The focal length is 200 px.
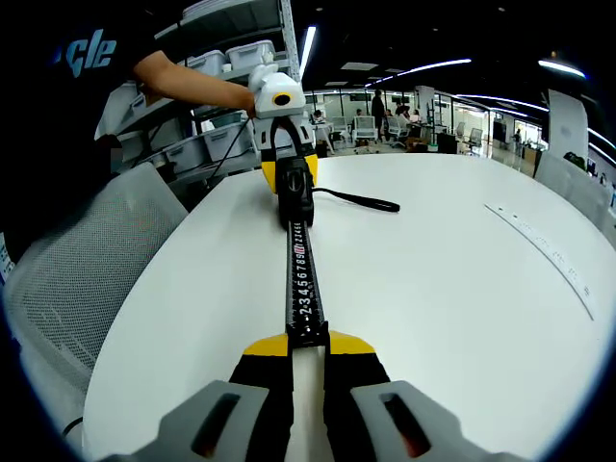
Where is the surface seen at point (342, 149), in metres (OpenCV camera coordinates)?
(0.692, -2.004, 4.226)

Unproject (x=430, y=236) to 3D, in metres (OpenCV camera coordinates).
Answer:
(0.143, -0.003, 0.215)

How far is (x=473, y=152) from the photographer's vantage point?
3.572 meters

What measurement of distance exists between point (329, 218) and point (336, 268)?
104 mm

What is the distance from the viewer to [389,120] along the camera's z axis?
406.2 cm

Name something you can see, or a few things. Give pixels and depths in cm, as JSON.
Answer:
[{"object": "dark numbered blade", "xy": [301, 279], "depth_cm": 15.9}]

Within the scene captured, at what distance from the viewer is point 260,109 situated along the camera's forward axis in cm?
24.2

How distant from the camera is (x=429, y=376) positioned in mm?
91

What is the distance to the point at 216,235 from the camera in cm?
28.2

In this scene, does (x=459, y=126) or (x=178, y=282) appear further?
(x=459, y=126)

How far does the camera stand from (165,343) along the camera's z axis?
0.128m

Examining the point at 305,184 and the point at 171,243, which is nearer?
the point at 305,184

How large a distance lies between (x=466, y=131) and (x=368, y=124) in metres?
3.219

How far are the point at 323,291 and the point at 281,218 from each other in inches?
5.28

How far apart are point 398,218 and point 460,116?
651.8 cm

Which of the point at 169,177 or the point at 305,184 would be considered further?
the point at 169,177

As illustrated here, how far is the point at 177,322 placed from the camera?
0.489ft

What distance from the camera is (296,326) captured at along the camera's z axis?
11.8 centimetres
